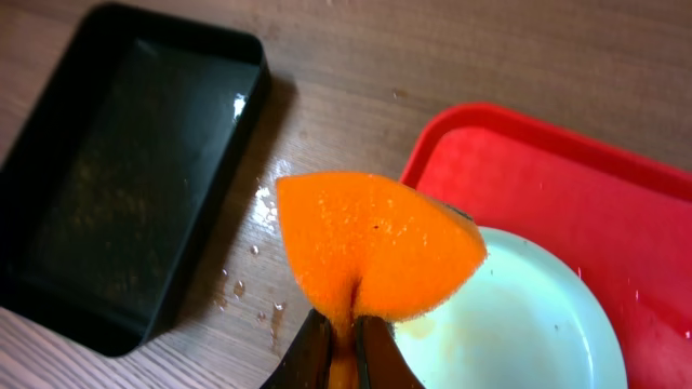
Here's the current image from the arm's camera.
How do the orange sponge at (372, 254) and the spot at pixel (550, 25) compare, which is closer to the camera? the orange sponge at (372, 254)
